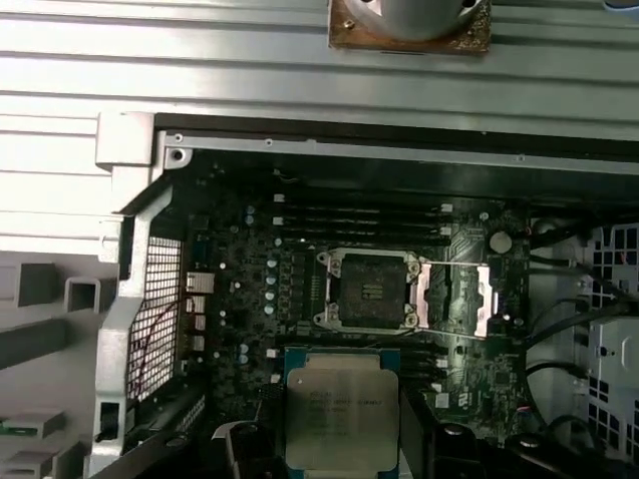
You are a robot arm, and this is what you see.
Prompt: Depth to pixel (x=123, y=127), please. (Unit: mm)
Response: 216 millimetres

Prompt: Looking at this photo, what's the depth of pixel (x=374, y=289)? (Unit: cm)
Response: 35.9 centimetres

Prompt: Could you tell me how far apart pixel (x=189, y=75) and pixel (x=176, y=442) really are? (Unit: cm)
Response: 37.4 centimetres

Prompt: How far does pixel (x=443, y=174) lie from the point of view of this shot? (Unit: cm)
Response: 25.9 centimetres

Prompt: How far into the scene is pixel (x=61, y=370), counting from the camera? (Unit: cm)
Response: 37.0 centimetres

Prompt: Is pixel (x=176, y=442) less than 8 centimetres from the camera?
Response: No

